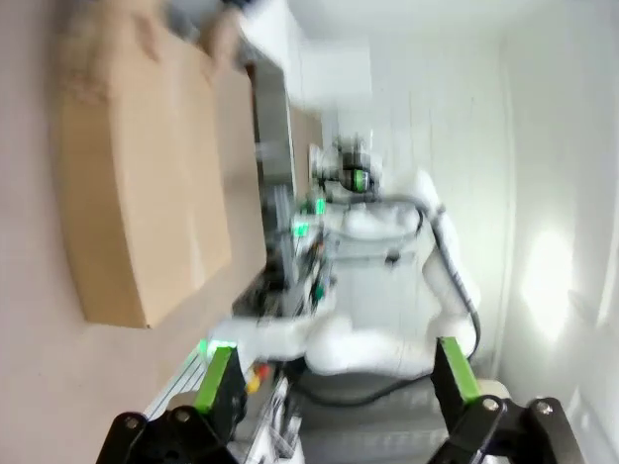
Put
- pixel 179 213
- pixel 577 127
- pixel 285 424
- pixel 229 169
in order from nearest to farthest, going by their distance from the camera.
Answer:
pixel 179 213 → pixel 229 169 → pixel 285 424 → pixel 577 127

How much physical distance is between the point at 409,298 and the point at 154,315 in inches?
130.67

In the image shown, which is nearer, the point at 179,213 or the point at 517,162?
the point at 179,213

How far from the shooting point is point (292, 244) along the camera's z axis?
6.564 ft

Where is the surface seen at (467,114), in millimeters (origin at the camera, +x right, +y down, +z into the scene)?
(1429, -1087, 2925)

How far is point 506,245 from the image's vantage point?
3097mm

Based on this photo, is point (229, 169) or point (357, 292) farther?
point (357, 292)

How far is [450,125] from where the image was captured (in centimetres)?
298.9

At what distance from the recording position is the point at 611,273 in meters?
1.52

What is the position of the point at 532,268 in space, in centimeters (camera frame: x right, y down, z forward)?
(191.3, 29.4, 265.7)

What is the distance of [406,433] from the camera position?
3.04m

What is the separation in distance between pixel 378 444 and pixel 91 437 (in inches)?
137.84

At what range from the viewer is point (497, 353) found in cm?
336.4

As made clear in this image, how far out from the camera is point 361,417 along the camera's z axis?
322.5 cm

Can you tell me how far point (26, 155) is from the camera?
0.29 metres

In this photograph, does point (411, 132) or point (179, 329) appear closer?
point (179, 329)

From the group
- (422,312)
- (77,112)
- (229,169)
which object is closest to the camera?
(77,112)

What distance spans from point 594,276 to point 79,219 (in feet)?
8.11

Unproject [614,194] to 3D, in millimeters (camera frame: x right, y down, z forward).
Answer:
(1705, -240, 1485)

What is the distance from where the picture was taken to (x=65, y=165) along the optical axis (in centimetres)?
32.8

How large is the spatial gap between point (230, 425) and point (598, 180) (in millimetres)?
2348

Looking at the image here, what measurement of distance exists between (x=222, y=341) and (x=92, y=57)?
2.655 feet

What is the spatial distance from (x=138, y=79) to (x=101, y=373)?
35.5 centimetres
